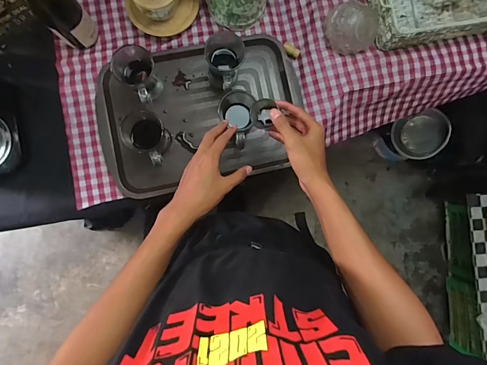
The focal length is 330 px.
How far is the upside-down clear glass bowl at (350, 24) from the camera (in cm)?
70.5
